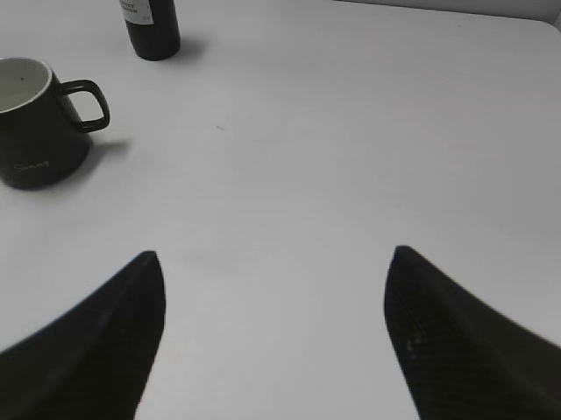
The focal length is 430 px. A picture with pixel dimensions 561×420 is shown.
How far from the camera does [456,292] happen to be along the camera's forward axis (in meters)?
0.094

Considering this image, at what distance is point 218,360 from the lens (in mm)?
303

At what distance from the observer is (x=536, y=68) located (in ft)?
1.710

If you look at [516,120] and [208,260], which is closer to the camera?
[208,260]

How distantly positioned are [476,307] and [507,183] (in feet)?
1.198

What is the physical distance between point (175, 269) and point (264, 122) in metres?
0.189

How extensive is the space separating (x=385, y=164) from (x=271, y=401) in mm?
241

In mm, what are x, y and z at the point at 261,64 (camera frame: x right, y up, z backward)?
(-25, 158, -522)

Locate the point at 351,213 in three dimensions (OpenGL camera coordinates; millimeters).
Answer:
(61, -17, -384)

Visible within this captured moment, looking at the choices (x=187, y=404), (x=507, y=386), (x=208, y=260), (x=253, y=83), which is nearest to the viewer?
(x=507, y=386)

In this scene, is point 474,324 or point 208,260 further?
point 208,260

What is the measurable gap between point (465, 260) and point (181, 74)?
0.364m

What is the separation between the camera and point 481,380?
73 millimetres

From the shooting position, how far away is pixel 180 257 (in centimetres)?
35.3

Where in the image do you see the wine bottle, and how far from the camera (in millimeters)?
(150, 26), 489 millimeters

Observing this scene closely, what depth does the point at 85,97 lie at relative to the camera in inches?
18.80

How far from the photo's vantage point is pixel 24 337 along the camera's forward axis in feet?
1.016

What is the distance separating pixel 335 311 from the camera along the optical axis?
0.327m
